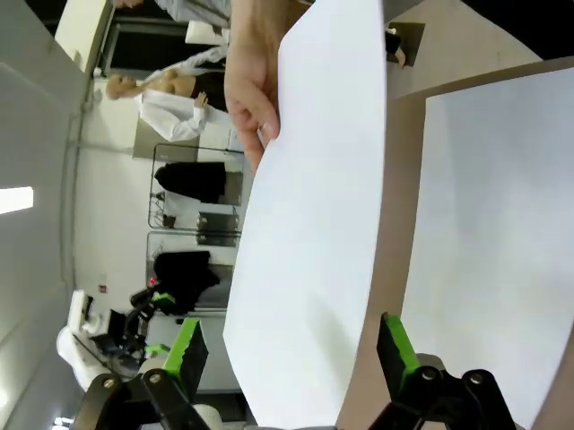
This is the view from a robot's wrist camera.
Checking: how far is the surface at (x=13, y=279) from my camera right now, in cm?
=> 227.0 centimeters
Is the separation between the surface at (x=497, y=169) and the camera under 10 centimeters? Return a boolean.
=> false
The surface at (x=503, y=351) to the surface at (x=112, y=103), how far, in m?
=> 4.752 meters
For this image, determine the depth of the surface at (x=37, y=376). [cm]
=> 253.6 centimeters
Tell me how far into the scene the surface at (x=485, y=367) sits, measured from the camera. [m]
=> 0.238 meters
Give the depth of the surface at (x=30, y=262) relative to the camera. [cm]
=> 264.1 centimeters
